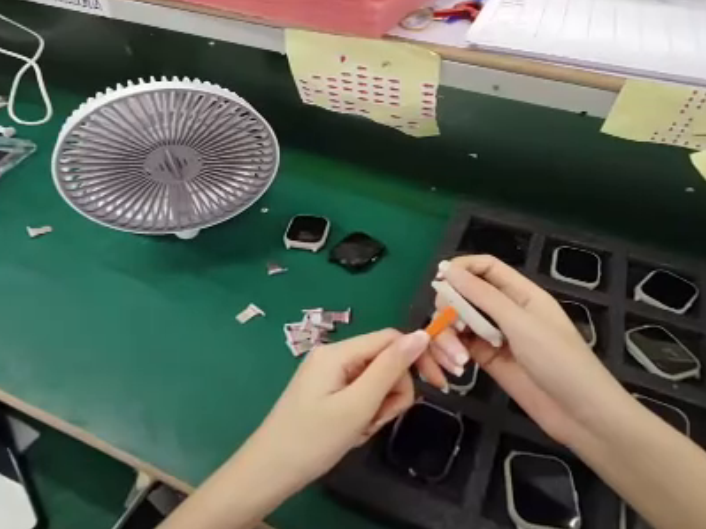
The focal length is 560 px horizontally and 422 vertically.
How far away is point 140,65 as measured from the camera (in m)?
1.077

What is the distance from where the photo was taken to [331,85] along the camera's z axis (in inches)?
18.37

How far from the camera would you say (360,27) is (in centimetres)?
38.3

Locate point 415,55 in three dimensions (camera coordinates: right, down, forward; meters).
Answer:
(0.050, -0.208, 0.399)

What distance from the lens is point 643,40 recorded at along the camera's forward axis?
39.3 centimetres

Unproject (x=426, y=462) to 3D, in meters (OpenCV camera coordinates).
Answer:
(0.042, 0.146, 0.401)

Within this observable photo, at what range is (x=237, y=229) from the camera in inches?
21.87

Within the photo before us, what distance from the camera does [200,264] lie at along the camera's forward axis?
1.739ft

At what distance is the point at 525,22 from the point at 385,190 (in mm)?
277

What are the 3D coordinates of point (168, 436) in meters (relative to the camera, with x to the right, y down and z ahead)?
(-0.125, 0.144, 0.440)

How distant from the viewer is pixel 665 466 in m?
0.313

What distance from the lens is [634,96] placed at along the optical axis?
37.4 centimetres

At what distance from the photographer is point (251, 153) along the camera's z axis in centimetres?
43.4

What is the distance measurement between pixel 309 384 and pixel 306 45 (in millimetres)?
335
